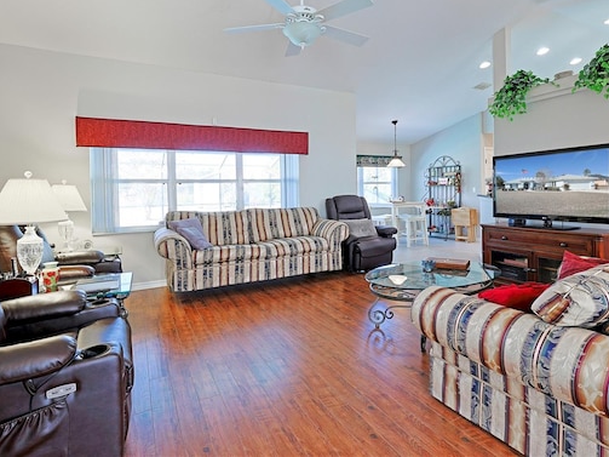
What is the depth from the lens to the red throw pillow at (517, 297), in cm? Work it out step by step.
Edge pixels: (478, 294), (541, 294)
True span across the view ~ 30.5 cm
Apparent span = 541 - 478 = 63 px
Focal length ~ 370 px
Depth = focal length * true span / apparent span = 370 * 30.5 / 63 = 179.1 cm
